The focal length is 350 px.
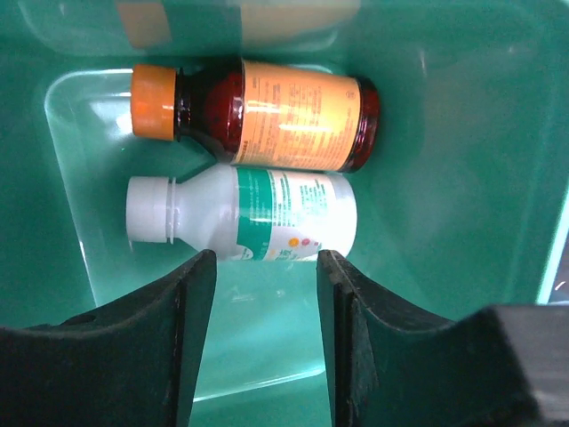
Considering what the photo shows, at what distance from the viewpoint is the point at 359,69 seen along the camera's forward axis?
156 mm

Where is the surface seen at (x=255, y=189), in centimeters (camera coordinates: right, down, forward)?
(-1.2, -1.2, 14.7)

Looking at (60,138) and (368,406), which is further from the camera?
(60,138)

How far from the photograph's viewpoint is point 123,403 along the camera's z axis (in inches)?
2.52

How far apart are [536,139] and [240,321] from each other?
17.9cm

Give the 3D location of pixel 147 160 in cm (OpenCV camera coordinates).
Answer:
(-6.8, -2.8, 17.1)

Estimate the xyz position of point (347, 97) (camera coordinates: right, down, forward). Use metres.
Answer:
(0.025, -0.049, 0.142)

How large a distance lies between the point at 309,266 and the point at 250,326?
5.4 cm

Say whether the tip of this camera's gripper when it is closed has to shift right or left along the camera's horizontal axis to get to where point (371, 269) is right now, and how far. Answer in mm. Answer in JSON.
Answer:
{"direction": "right", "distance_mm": 53}

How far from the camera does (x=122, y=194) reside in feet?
0.57

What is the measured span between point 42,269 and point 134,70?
0.09m

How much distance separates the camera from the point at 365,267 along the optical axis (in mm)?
187

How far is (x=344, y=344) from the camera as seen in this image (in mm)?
93

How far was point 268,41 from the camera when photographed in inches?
5.38

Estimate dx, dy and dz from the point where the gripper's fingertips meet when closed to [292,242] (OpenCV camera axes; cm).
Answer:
(1.1, -0.6, 0.2)

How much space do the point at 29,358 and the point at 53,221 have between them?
14.0 cm

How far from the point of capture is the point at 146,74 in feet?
0.43

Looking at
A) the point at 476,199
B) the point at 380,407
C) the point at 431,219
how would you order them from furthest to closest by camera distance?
the point at 431,219 → the point at 476,199 → the point at 380,407

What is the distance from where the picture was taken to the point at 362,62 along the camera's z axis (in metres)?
0.15

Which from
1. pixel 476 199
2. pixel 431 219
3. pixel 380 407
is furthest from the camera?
pixel 431 219

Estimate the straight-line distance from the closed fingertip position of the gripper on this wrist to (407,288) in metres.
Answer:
0.06

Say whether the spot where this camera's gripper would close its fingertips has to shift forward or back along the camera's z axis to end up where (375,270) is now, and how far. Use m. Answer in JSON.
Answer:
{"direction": "forward", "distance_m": 0.029}

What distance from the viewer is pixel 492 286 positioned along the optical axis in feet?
0.34

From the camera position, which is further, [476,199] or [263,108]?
[263,108]

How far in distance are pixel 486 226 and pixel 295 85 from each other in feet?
0.28
